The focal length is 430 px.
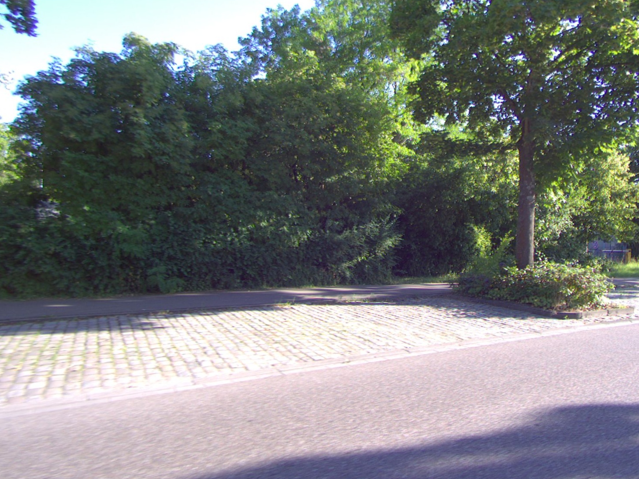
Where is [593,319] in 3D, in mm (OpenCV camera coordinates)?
(5830, 1647, 8766)

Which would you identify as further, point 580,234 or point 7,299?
point 580,234

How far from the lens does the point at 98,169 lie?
10659mm

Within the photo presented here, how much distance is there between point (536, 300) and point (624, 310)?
7.23ft

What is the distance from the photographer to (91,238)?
1120 cm

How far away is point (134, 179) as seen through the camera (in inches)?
431

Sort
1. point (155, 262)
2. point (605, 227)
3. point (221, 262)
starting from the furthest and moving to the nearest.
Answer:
1. point (605, 227)
2. point (221, 262)
3. point (155, 262)

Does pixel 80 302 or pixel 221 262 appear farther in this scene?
pixel 221 262

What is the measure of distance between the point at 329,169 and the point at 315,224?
2157mm

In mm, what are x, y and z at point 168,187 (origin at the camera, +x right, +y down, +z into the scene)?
(-4216, -1406, 12247)

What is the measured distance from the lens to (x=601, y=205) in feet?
74.3

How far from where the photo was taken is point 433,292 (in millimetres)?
12235

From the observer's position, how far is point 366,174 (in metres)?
14.5

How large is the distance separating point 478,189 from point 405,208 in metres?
3.06

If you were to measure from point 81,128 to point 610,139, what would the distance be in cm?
1338

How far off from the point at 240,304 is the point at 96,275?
12.5 ft

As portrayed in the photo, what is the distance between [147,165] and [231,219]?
2.67 metres

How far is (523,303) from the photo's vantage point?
9.87 meters

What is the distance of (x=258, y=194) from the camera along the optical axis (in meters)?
12.8

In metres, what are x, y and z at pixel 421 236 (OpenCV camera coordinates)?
(4.35, -0.12, 17.92)

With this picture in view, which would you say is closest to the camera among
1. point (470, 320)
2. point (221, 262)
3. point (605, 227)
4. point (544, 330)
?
point (544, 330)

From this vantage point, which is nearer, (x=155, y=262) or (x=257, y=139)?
(x=155, y=262)

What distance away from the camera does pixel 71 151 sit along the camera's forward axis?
10.5m
